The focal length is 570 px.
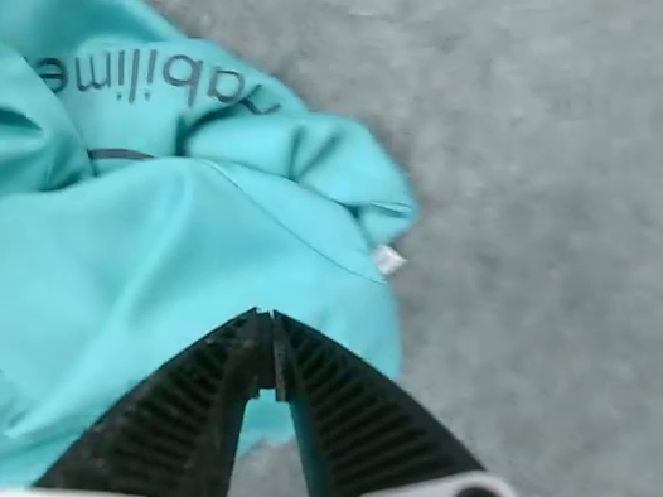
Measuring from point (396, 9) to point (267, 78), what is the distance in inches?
2.26

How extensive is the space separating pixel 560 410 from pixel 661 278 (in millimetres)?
76

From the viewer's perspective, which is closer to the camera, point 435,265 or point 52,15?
point 52,15

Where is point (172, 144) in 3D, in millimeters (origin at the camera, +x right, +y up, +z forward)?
(-59, 39, 209)

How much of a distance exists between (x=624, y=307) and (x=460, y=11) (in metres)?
0.15

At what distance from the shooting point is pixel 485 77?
0.23m

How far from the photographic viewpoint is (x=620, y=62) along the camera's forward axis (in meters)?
0.24

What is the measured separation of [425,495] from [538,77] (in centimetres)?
20.4

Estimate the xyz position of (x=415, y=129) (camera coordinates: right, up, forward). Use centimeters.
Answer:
(3.4, 4.8, 23.3)

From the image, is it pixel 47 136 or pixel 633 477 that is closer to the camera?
pixel 47 136

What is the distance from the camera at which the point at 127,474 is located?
83 mm

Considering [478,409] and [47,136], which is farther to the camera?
[478,409]

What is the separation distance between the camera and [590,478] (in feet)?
0.94

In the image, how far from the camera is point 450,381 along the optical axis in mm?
261

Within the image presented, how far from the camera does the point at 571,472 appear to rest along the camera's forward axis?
0.28 meters

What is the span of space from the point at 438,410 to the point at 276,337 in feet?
0.53

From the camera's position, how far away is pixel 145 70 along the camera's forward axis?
0.20 m

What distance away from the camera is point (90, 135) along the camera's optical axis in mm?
205

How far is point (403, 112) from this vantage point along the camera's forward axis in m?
0.23

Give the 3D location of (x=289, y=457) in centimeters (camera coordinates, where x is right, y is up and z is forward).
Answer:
(-1.9, -9.1, 25.3)

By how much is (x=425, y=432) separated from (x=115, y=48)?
0.573 feet
